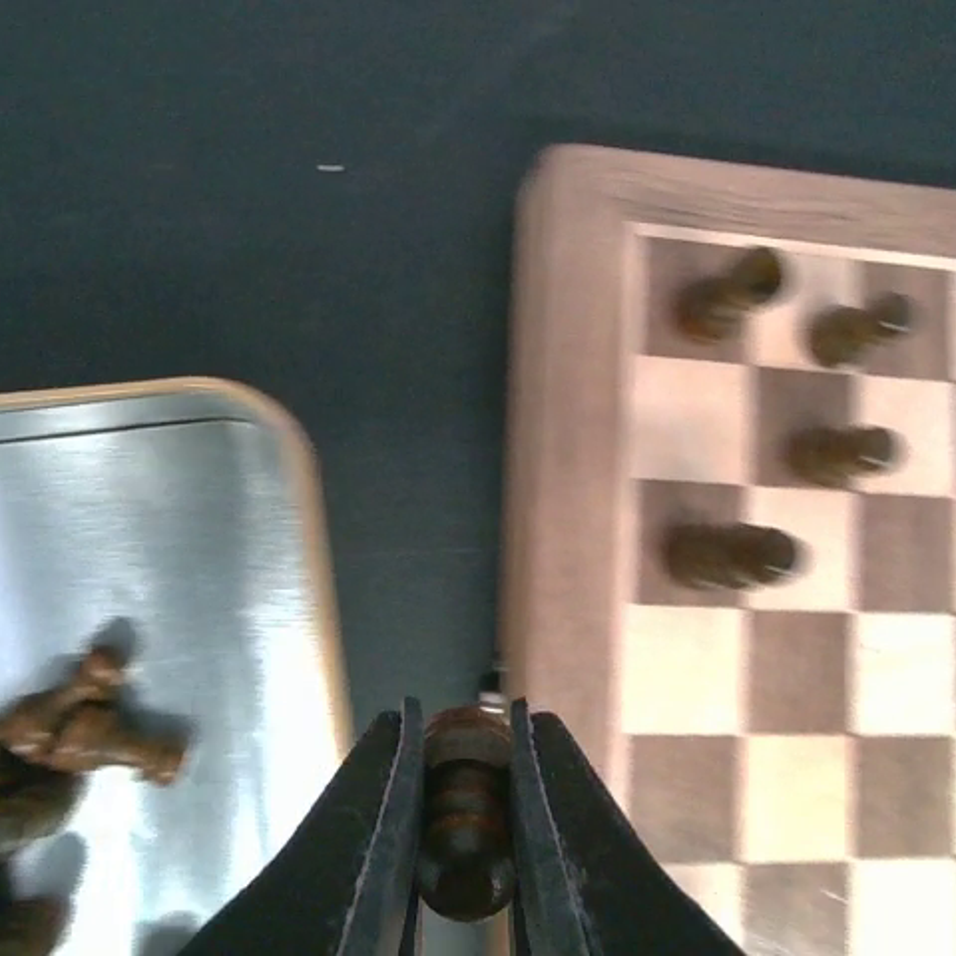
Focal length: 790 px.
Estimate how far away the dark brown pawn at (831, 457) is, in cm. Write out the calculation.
True size: about 2.8 cm
Opposite edges: (787, 459), (901, 454)
Size in pixels = sqrt((901 - 787)^2 + (459 - 454)^2) = 114 px
Distance from the camera = focal length * true size / size in pixels = 790 * 2.8 / 114 = 19.4 cm
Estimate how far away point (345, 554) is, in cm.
20.3
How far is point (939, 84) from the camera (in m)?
0.242
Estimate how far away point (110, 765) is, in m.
0.181
